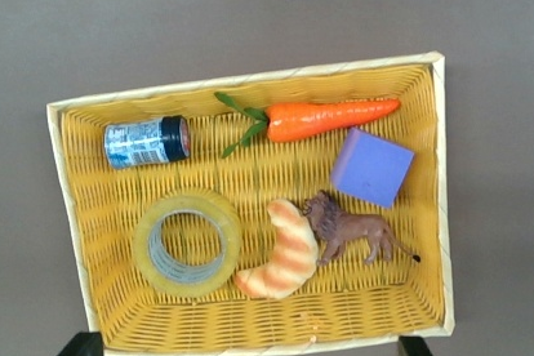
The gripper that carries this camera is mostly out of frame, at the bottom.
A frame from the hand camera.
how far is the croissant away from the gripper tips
approximately 37.7 centimetres
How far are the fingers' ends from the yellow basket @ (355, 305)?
approximately 41.5 centimetres
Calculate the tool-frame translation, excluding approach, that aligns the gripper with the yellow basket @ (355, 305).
right: 8.9 centimetres, down: 14.1 centimetres
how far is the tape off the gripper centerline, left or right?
left: 11.2 centimetres
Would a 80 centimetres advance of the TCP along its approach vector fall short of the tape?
no
